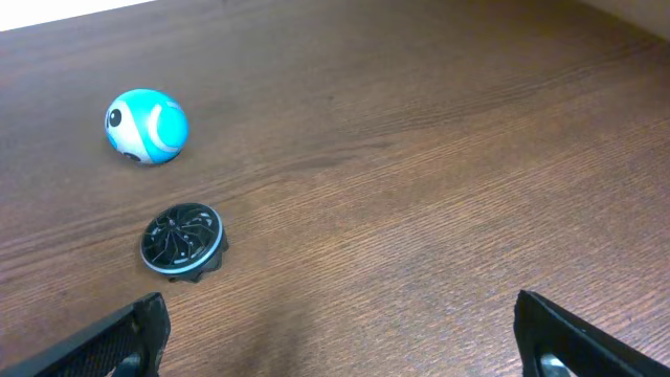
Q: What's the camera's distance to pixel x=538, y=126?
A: 31.2 cm
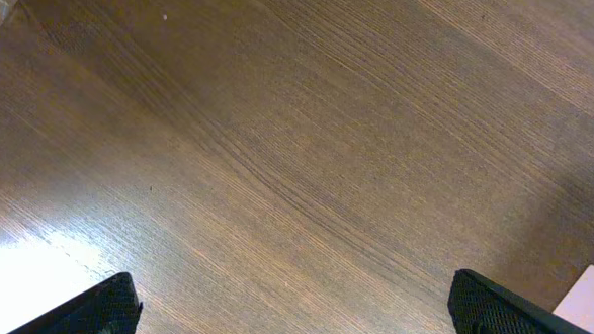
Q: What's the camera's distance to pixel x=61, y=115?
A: 39.5 cm
